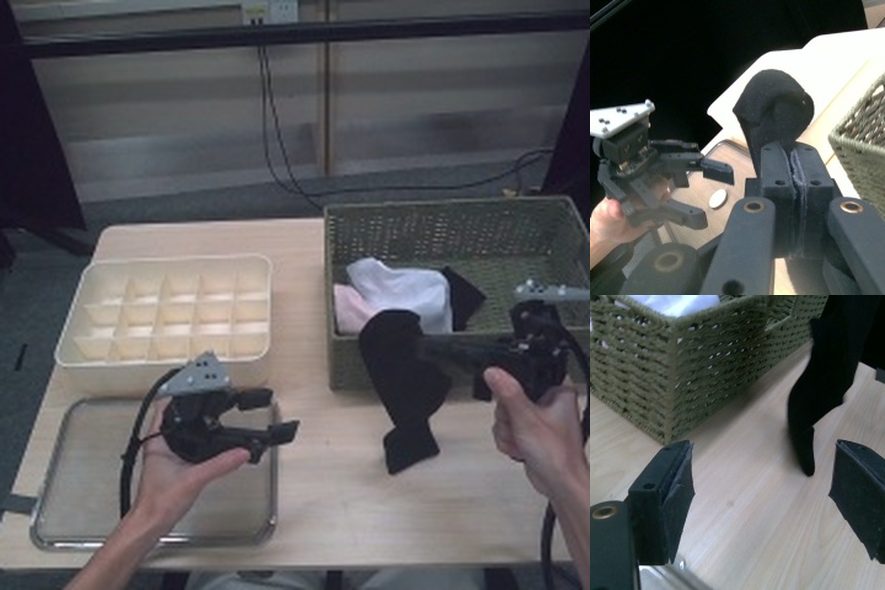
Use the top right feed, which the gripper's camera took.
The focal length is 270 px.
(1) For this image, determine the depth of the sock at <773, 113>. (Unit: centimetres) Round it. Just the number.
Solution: 13
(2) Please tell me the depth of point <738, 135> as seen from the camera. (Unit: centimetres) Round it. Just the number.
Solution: 54
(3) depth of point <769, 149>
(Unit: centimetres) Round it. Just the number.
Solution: 11
